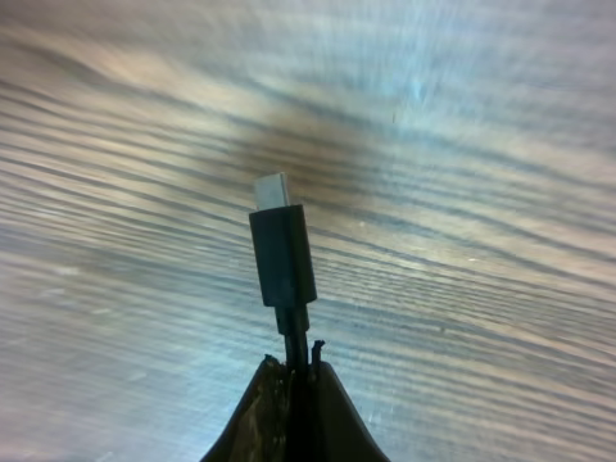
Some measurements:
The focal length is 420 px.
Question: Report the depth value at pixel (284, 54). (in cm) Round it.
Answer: 14

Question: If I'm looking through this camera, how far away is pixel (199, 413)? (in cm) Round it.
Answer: 17

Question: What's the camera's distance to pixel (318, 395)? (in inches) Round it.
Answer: 3

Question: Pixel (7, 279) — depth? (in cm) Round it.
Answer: 16

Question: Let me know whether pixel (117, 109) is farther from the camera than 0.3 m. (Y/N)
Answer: N.

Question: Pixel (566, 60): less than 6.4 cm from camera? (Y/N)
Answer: N.

